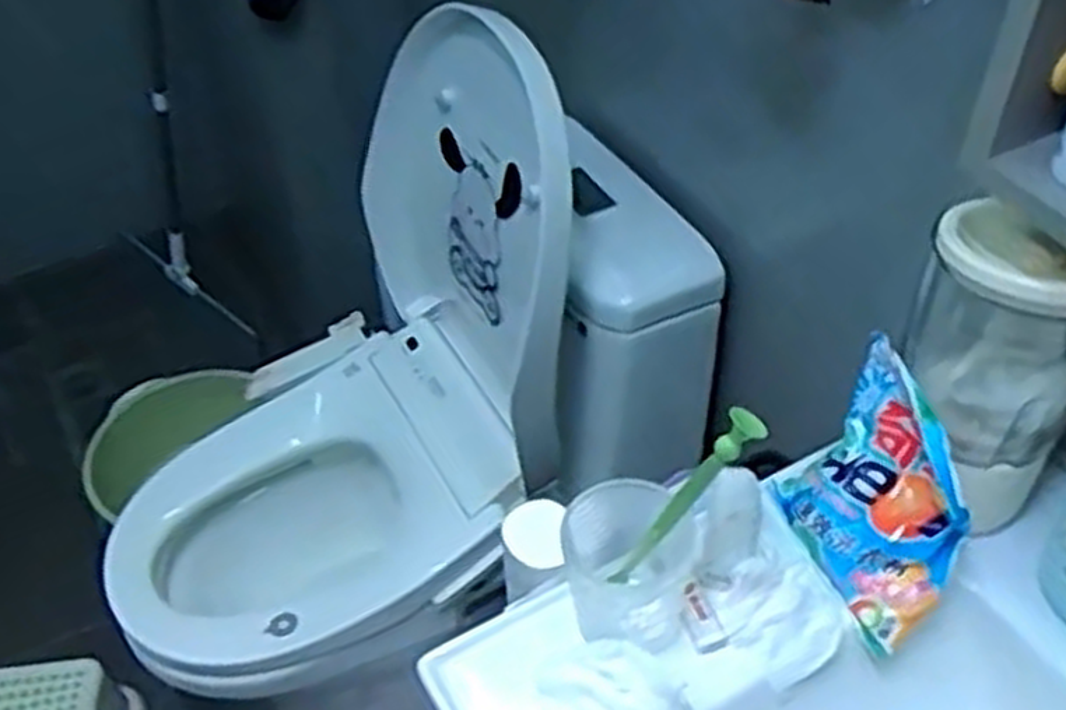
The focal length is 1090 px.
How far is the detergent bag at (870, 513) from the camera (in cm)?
76.0
